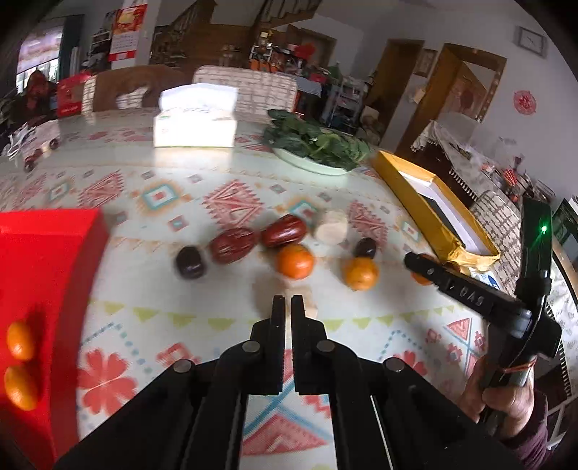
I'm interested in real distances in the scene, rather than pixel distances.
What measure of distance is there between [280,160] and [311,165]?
0.055m

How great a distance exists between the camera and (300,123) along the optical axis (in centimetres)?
36.3

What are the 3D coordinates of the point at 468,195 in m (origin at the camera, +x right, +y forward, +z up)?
(1.182, 1.072, 0.317)

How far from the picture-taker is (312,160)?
0.354 m

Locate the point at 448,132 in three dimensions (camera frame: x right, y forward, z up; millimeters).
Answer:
(1205, 1191, 840)

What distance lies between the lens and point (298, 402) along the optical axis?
0.126 metres

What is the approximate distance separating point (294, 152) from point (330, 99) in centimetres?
378.4

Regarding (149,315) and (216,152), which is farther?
(216,152)

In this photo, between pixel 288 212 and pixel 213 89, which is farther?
pixel 213 89

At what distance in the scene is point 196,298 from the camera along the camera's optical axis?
0.529ft

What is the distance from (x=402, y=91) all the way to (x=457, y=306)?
129.23 inches

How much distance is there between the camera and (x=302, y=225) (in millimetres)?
217

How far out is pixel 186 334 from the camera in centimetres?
13.9

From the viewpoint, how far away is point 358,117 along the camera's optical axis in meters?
3.267

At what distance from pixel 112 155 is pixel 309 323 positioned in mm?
387

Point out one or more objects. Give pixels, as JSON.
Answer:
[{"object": "red box", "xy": [43, 289]}]

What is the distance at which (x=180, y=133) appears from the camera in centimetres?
29.6

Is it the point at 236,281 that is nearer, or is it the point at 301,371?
the point at 301,371
